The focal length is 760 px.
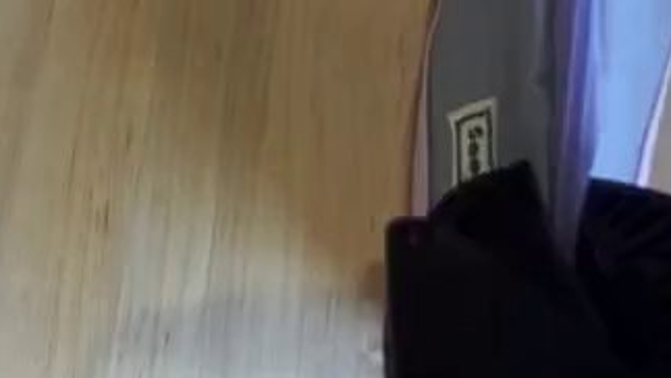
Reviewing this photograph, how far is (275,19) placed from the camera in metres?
0.303

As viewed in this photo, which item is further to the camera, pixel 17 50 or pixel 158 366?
pixel 17 50

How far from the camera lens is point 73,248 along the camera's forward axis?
0.949 ft

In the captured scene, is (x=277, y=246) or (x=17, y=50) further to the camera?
(x=17, y=50)

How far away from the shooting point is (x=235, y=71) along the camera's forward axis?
0.300 metres

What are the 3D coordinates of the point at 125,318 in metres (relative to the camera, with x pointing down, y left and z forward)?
(0.047, 0.076, 0.282)

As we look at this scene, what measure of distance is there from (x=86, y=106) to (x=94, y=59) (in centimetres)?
2.0

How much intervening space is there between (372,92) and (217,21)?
70 millimetres

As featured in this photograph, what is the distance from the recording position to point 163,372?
0.906 feet

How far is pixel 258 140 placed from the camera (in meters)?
0.292

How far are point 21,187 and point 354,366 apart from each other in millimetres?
144

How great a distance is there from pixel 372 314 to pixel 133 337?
87mm

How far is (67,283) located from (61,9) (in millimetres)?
112

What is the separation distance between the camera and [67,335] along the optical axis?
0.926 ft

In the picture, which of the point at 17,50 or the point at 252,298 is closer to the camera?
the point at 252,298

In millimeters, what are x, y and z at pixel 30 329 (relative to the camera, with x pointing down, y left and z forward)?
(51, 111, 284)

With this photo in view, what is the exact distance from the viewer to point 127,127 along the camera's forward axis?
0.298m

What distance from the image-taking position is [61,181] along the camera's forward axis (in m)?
0.296

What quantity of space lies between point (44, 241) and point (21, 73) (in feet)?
0.229

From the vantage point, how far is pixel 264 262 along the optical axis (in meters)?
0.282

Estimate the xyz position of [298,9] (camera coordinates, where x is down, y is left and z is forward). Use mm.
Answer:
(-73, 15, 303)
